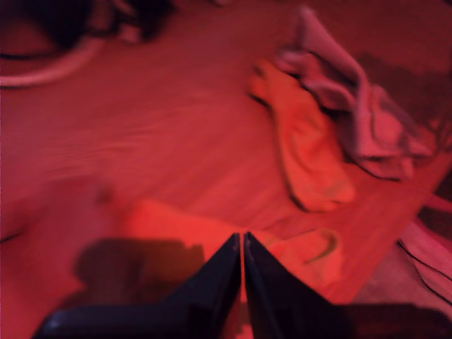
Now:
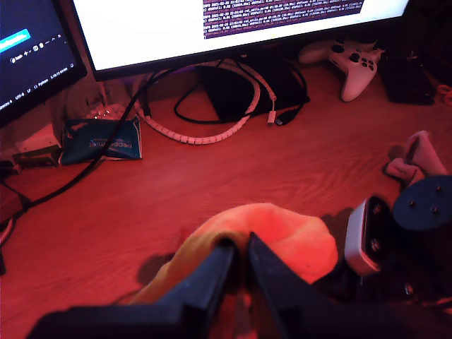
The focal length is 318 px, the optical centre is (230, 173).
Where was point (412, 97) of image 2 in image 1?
out of view
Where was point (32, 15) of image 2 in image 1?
out of view
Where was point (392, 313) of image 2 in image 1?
on the gripper
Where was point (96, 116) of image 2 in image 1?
out of view
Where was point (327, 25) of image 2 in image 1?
out of view
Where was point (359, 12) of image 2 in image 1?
out of view
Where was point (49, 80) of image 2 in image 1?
out of view
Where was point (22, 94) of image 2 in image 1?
out of view
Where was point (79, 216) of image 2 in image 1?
out of view
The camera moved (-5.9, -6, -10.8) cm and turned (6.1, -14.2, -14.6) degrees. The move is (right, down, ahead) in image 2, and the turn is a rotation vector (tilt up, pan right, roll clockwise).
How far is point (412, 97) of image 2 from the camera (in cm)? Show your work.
Match in image 1: out of view, so can't triangulate
Depth by eye ≈ 61.8 cm
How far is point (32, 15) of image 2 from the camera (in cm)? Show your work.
Match in image 1: out of view, so can't triangulate
Depth by eye ≈ 33.7 cm
